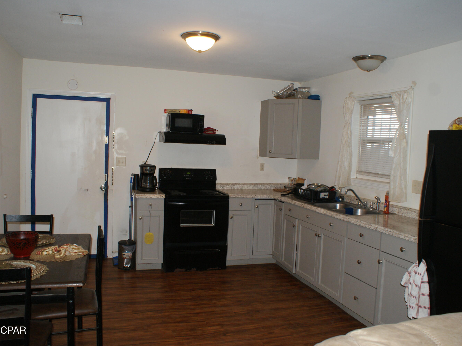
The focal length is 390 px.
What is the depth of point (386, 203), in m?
3.73
